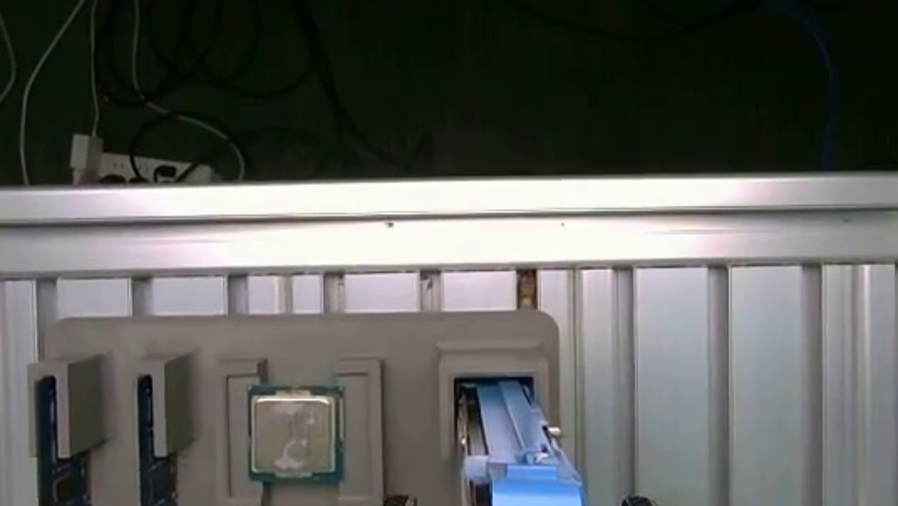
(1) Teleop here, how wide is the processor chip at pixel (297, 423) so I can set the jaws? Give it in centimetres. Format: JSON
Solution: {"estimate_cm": 3}
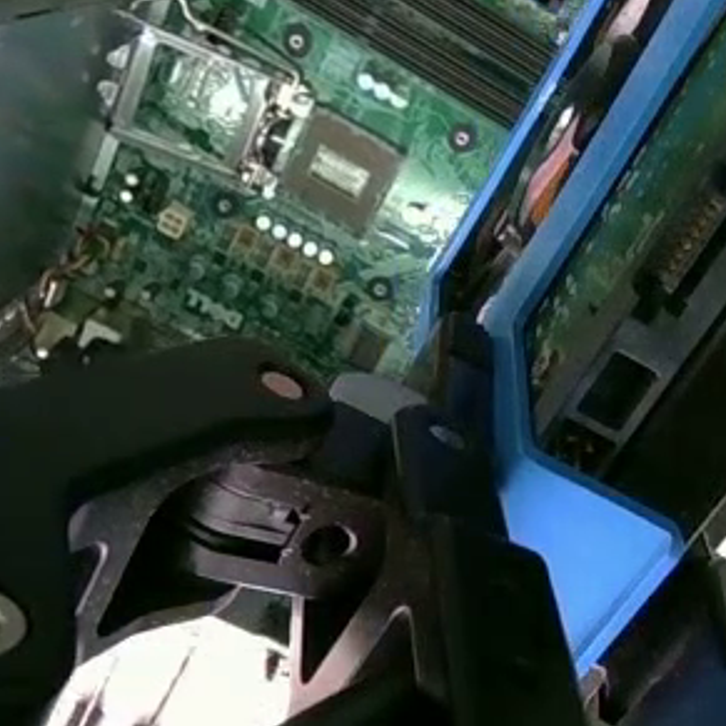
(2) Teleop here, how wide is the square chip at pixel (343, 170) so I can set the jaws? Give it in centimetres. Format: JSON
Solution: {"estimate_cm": 4}
